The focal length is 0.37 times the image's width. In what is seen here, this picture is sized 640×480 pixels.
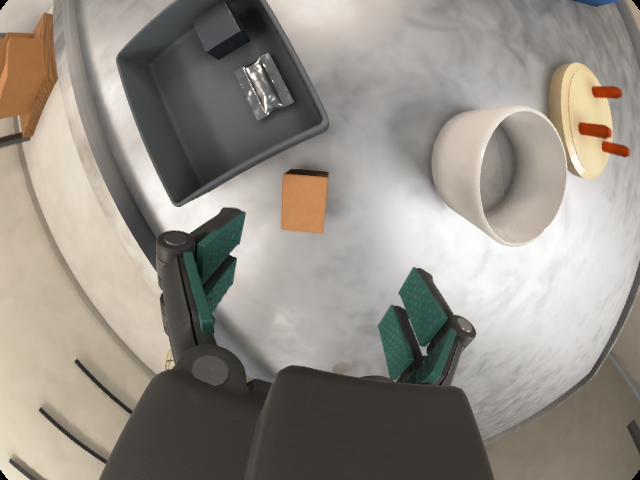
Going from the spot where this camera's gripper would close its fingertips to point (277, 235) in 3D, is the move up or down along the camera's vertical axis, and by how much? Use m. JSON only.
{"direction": "up", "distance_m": 0.030}

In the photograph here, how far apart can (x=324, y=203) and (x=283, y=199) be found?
4.1 cm

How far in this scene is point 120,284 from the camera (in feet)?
4.88

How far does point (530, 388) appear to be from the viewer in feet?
1.62

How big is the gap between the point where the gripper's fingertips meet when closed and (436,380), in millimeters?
86

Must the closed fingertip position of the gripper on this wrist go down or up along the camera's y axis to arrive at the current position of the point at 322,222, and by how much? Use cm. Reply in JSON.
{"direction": "up", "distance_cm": 4.2}

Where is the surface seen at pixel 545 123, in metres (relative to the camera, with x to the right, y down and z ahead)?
(0.223, -0.115, 0.138)

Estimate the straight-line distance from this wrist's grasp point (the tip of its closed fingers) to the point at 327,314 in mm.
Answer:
233

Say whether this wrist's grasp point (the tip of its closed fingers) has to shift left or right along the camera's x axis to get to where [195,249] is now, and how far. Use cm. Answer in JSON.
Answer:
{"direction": "left", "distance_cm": 5.1}

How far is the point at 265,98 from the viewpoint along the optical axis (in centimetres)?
22.0

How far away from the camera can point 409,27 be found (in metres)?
0.18

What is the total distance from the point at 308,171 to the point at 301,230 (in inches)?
2.56

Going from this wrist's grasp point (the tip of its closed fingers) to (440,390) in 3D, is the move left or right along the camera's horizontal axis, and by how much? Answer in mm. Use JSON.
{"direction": "right", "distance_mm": 19}

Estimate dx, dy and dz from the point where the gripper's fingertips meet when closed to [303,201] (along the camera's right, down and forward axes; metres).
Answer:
(-0.016, -0.062, 0.100)

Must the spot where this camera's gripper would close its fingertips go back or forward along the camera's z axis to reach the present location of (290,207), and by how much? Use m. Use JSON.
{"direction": "forward", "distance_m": 0.104}

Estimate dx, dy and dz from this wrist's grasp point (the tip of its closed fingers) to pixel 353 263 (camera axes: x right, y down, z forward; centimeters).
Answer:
(4.5, 0.7, 17.7)

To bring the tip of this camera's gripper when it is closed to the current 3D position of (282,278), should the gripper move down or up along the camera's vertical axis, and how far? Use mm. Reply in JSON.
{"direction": "down", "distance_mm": 30}

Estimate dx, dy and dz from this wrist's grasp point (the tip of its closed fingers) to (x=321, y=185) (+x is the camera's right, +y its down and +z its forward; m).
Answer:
(0.002, -0.077, 0.093)

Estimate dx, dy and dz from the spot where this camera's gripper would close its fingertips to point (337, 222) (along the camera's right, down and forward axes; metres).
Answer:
(0.022, -0.045, 0.155)
